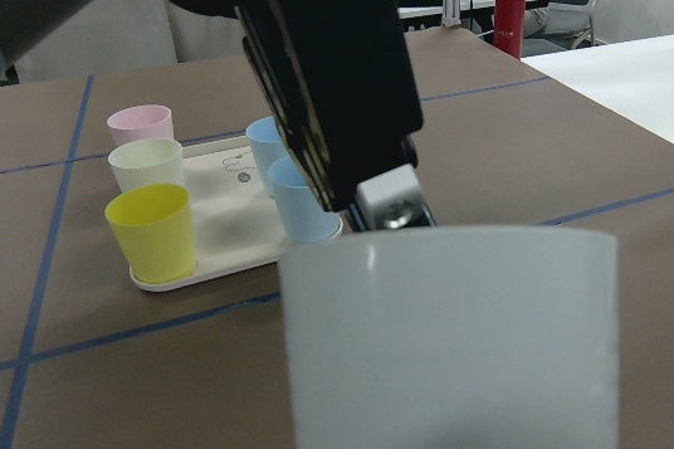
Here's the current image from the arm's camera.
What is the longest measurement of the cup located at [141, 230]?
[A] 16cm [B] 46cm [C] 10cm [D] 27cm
C
